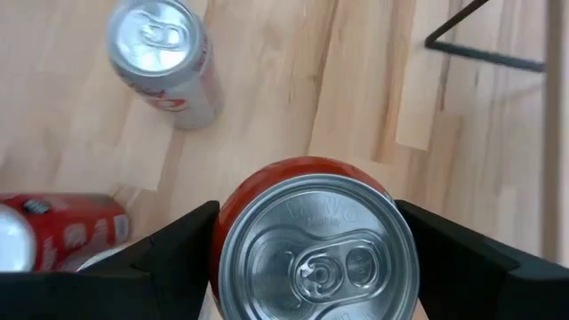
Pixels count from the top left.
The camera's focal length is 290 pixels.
(1) The point at [432, 157] is how far from the camera?
Solution: 0.325 m
(2) Nearer to camera: the point at [122, 209], or the red Fanta can at [313, 240]?
Solution: the red Fanta can at [313, 240]
(3) How far into the scene is the point at [388, 120], counting from the camera?
Solution: 0.322 m
(4) The point at [162, 305] is how far from the camera?
Solution: 0.064 m
(5) camera distance: the point at [299, 289] less than the point at [192, 152]?
Solution: yep
(6) How far does the camera sit from the point at [461, 201]?
Solution: 0.324 m
(7) How distant is the point at [388, 120] from the point at [122, 209]?
Solution: 0.286 m
(8) Length of the straight line joining the red Fanta can at [313, 240] and the point at [299, 289]?
Solution: 0.013 m
